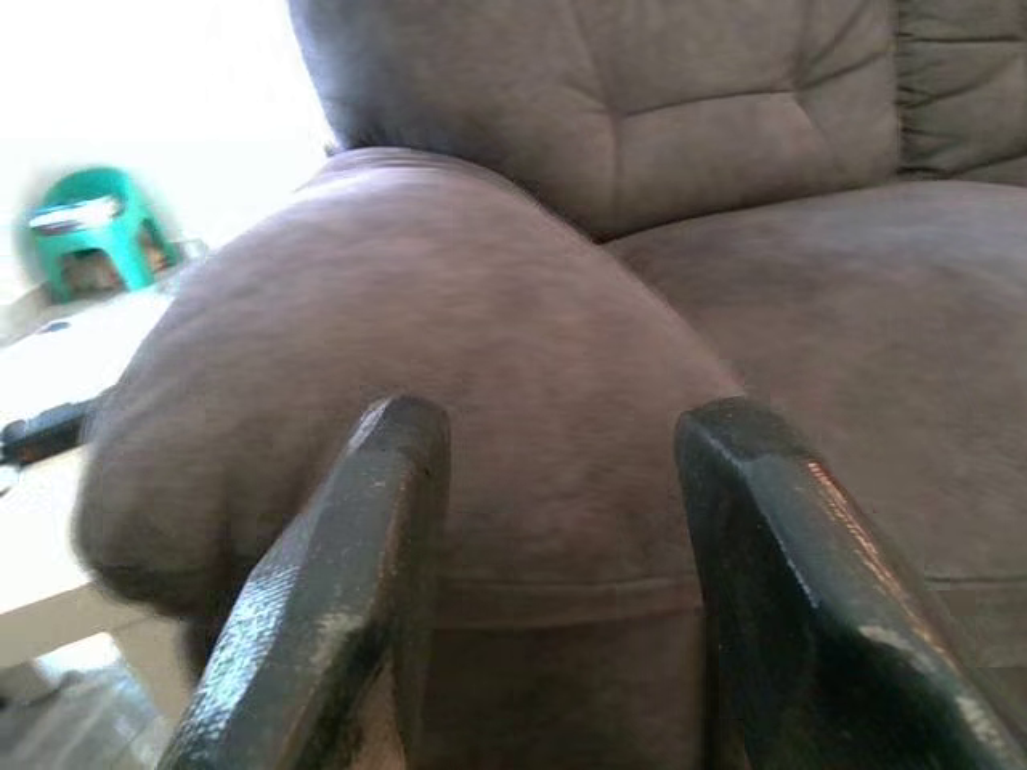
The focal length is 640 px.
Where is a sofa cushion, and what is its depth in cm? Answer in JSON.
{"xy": [639, 113], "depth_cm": 69.8}
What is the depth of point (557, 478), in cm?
20.2
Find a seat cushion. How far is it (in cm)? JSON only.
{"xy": [864, 312], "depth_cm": 42.1}
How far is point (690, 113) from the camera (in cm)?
70.9
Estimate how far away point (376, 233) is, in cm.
28.3
